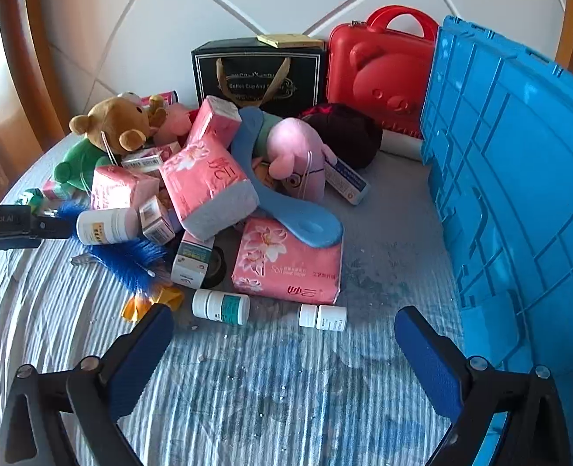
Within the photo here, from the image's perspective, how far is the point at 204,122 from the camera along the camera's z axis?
1.072ft

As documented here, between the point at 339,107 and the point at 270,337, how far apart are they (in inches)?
17.13

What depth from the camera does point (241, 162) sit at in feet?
1.187

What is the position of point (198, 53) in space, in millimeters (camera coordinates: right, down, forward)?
(-183, -375, 448)

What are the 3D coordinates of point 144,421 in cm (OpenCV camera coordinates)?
(-15.4, 20.7, 20.9)

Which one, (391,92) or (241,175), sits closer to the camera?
(241,175)

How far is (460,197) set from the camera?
0.242 meters

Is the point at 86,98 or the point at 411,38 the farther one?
the point at 86,98

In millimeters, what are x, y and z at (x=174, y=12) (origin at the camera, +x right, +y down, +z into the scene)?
(-275, -546, 454)

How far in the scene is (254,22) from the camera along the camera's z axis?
0.487m

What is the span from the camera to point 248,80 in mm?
490

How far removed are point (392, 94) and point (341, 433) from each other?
53.2cm

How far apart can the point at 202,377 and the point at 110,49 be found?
0.845 metres

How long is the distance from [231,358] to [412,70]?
1.753ft

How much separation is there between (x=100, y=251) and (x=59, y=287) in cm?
12.2

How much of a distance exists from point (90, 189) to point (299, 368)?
1.485ft

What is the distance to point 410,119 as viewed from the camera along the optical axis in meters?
0.464

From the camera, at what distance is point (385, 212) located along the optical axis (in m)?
0.407

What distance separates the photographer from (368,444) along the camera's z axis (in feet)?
0.674

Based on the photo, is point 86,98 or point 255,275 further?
point 86,98

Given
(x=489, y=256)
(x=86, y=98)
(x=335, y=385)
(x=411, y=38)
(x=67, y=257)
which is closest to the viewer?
(x=489, y=256)

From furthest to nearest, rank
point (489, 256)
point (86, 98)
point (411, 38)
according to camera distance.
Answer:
point (86, 98) → point (411, 38) → point (489, 256)

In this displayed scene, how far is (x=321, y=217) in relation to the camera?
1.020ft
